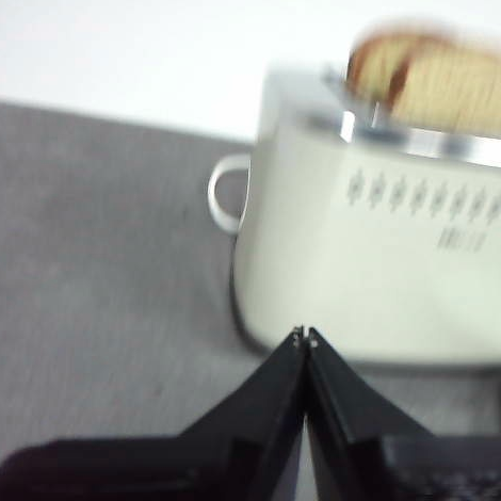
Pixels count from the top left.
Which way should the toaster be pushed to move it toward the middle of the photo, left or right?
left
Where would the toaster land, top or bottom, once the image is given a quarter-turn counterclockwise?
top
